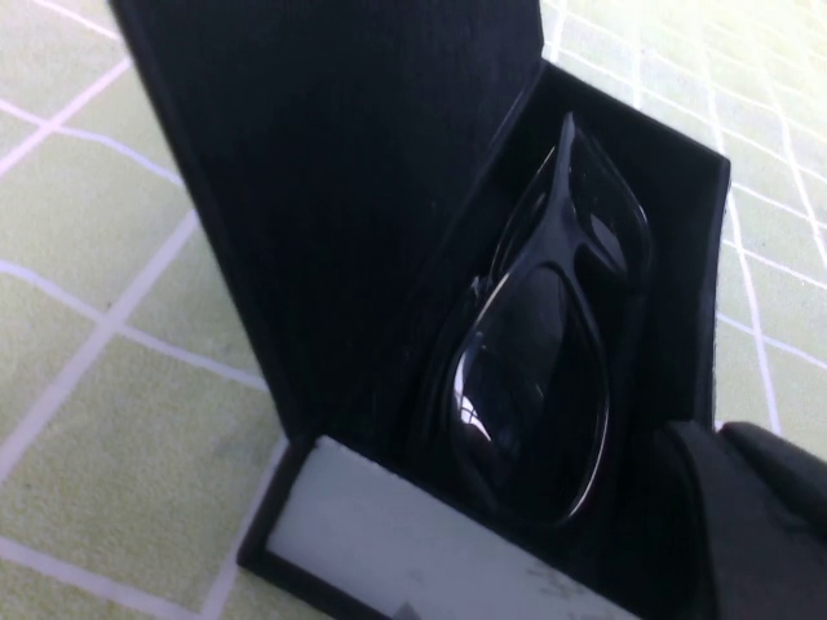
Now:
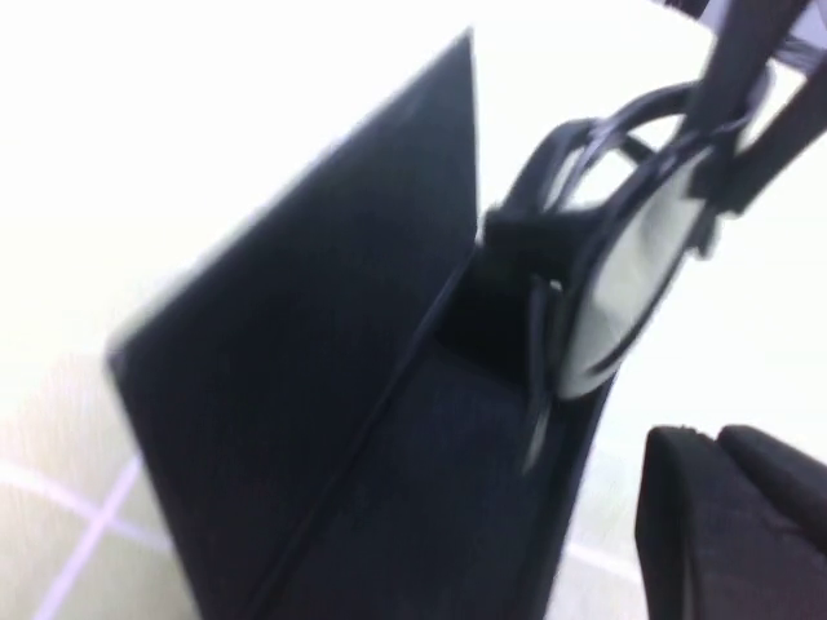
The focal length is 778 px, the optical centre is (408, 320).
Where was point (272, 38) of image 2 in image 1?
out of view
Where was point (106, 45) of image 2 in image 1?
out of view
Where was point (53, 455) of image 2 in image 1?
[43, 255]
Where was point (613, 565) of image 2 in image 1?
hidden
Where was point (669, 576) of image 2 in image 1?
on the gripper
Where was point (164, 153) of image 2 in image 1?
out of view
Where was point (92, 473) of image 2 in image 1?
[94, 281]
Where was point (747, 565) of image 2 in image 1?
on the gripper
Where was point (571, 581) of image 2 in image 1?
hidden
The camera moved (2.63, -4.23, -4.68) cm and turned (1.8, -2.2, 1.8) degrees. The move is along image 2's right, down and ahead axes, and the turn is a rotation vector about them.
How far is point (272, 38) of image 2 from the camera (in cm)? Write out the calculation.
In image 1: out of view, so can't triangulate
Estimated depth ≈ 40.5 cm
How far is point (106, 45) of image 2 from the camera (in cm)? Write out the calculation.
In image 1: out of view, so can't triangulate
Estimated depth ≈ 35.1 cm
